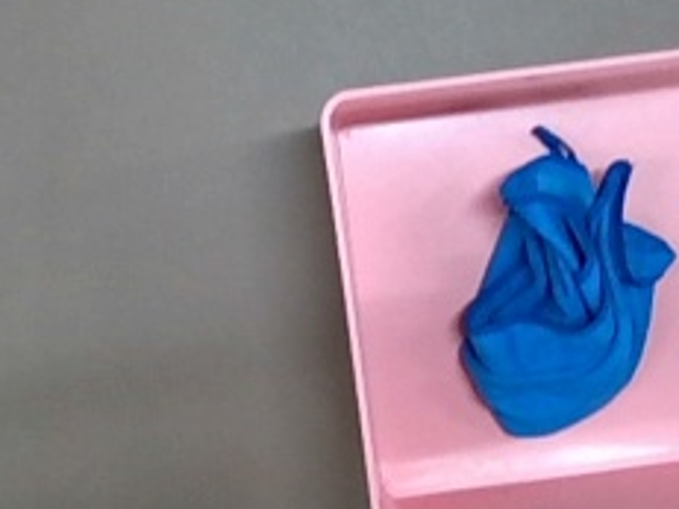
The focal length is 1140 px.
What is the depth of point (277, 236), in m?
0.636
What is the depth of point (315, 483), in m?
0.653
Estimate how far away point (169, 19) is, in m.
0.621
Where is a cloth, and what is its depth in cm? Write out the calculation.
Pixel: (554, 325)
Opposite edges: (520, 433), (600, 184)
Size in pixels = sqrt((600 - 520)^2 + (433 - 184)^2) = 262 px
Actual size: about 14.5 cm
Depth = focal length * actual size / size in pixels = 1140 * 14.5 / 262 = 63.1 cm
